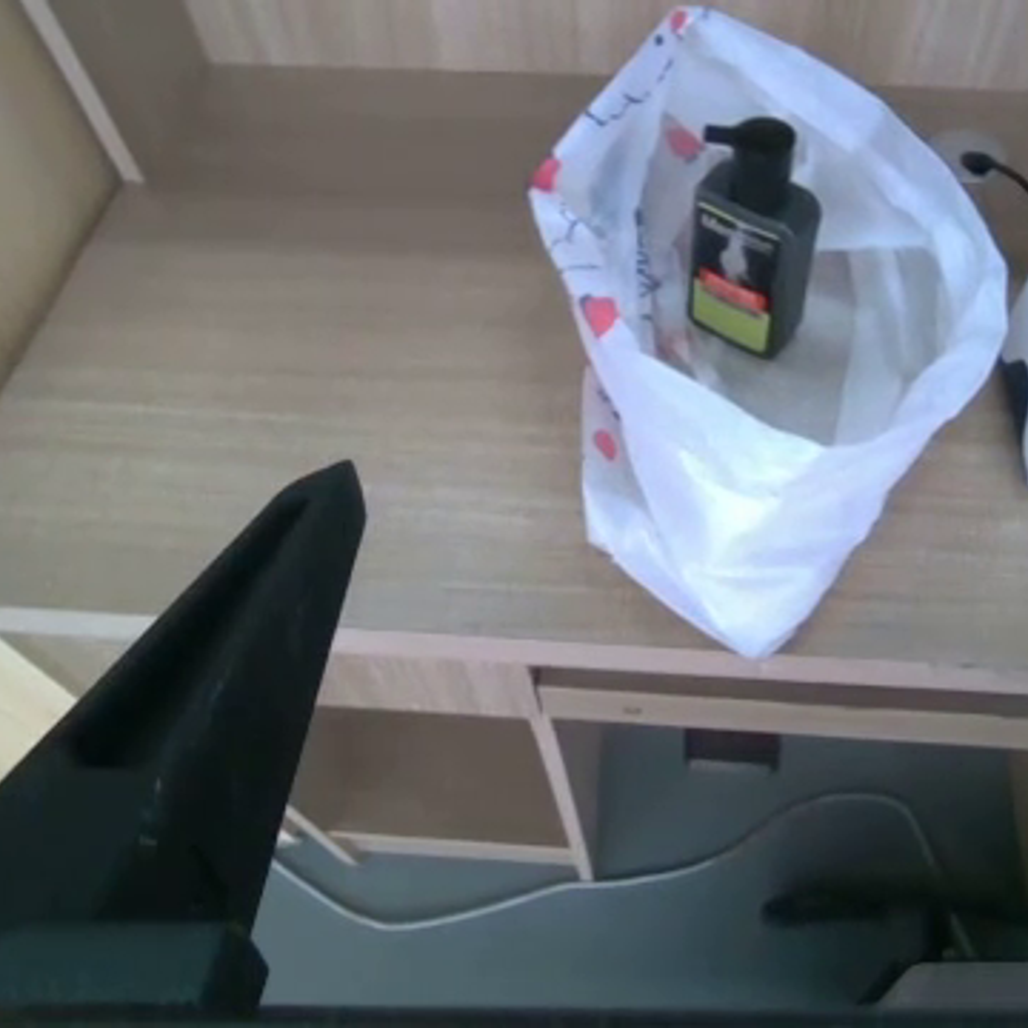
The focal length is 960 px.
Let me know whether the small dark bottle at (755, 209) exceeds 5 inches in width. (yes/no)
No.
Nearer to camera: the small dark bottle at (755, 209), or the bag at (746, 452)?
The bag, it seems.
